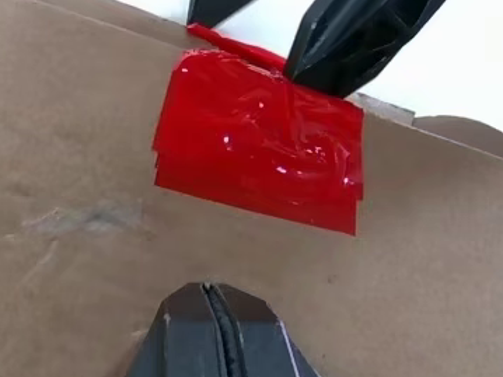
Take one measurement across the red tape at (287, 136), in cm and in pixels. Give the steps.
Actual size ≈ 4.8 cm
Edges: (164, 102), (361, 157)
Size in pixels = √((361 − 164)² + (157 − 102)²) = 205 px
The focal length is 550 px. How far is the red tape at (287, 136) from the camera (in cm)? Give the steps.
Distance from the camera = focal length × actual size ÷ size in pixels = 550 × 4.8 ÷ 205 = 12.9 cm
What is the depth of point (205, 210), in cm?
11.4
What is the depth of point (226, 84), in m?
0.12
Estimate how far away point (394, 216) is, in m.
0.12
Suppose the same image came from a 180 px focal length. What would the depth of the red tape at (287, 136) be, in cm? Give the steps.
Distance from the camera = focal length × actual size ÷ size in pixels = 180 × 4.8 ÷ 205 = 4.2 cm
